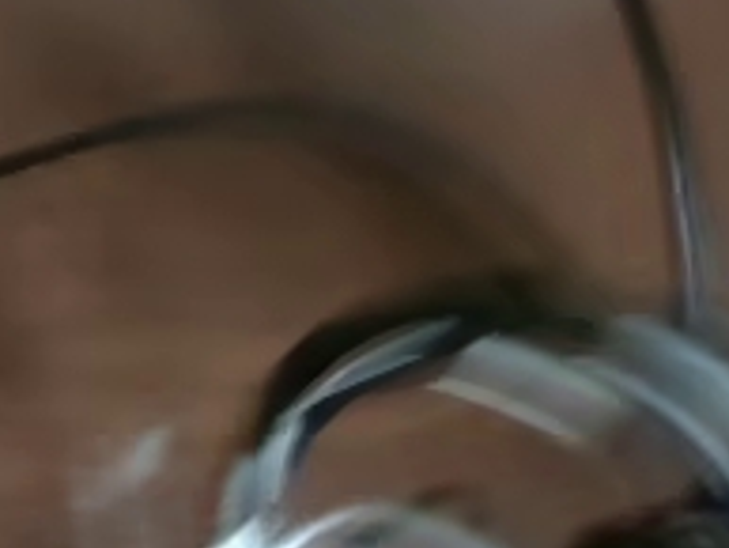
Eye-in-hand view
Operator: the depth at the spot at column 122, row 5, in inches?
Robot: 18 inches
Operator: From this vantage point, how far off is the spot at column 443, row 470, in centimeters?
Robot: 52 centimeters
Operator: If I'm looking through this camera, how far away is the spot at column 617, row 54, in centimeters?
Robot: 73 centimeters
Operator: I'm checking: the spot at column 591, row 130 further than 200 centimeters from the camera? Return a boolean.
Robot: false
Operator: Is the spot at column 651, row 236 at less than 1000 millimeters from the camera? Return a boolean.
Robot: true
